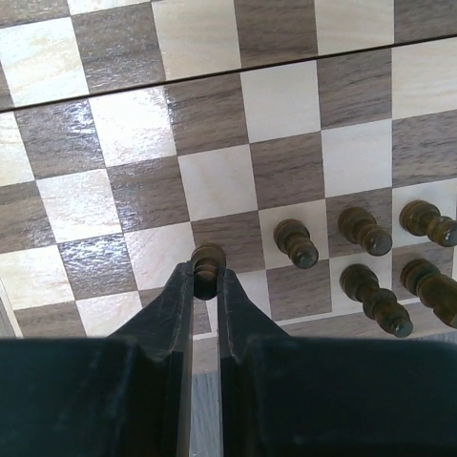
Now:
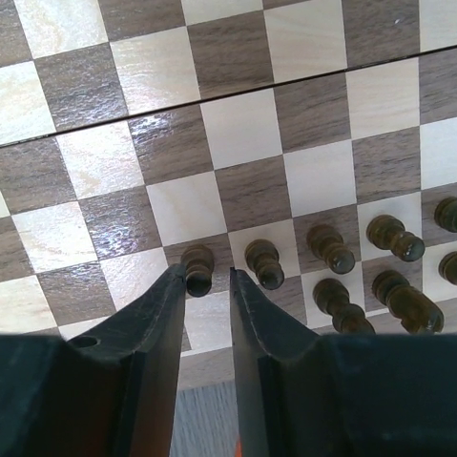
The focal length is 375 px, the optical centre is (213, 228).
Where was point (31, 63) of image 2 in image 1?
[69, 19]
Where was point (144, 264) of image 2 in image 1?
[169, 239]
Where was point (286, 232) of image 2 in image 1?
[318, 213]
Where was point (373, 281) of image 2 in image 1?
[402, 270]
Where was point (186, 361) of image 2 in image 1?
[206, 343]
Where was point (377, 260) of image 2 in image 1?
[407, 248]
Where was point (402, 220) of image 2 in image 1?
[437, 206]
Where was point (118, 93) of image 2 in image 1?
[156, 56]
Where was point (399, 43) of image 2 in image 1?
[449, 19]
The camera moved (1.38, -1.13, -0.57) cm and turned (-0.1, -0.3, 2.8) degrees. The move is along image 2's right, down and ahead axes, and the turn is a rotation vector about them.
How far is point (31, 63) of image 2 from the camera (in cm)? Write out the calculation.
Same point in image 1: (69, 19)
Lens distortion: small
Corrected for the turn = (69, 19) rotated by (0.1, 0.3, -2.8) degrees = (61, 26)
Parallax in y = 26 − 63 = -37 px
Pixels from centre = 26 − 228 = -202 px
Depth = (focal length × move down − pixels from centre × move ahead) ÷ parallax = (375 × (-1.13) − (-202) × (-0.57)) ÷ (-37) = (-423.75 − 115.14) ÷ (-37) = -538.89 ÷ (-37) = 14.6 cm
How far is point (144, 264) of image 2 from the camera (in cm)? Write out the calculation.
Same point in image 1: (169, 239)
Lens distortion: small
Corrected for the turn = (169, 239) rotated by (0.1, 0.3, -2.8) degrees = (172, 240)
Parallax in x = 172 − 144 = 28 px
Pixels from centre = 172 − 213 = -41 px
Depth = (focal length × move right − pixels from centre × move ahead) ÷ parallax = (375 × 1.38 − (-41) × (-0.57)) ÷ 28 = (517.5 − 23.37) ÷ 28 = 494.13 ÷ 28 = 17.6 cm
